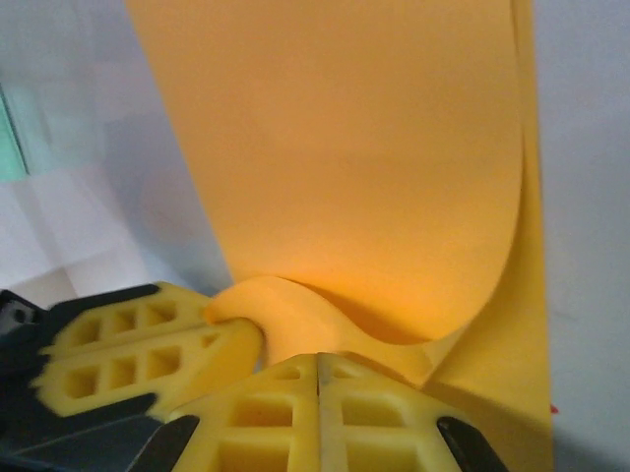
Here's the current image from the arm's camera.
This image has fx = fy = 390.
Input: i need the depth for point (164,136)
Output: around 13.5 cm
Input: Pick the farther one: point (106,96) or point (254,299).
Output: point (106,96)
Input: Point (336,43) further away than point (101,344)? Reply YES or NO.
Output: NO
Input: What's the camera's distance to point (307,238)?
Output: around 9.2 cm
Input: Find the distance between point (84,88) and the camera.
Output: around 18.5 cm
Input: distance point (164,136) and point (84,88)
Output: around 8.5 cm
